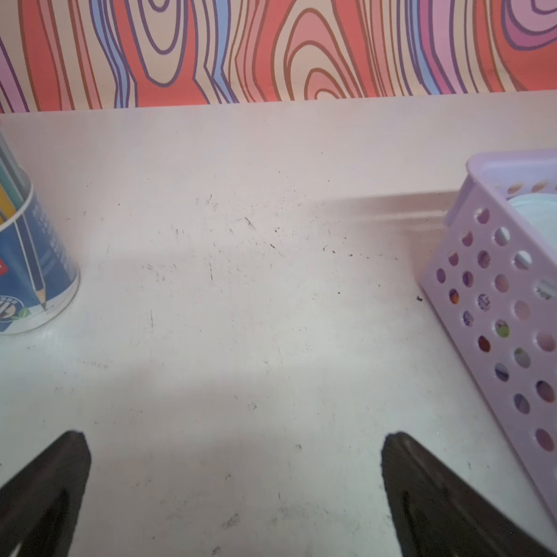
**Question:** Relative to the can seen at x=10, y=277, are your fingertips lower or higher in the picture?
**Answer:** Lower.

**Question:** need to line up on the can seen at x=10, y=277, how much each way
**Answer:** Left 0.114 metres / up 0.015 metres.

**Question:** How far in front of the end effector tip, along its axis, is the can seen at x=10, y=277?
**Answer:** 0.079 metres.

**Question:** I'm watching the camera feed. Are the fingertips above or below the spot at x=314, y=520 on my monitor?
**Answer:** Above.

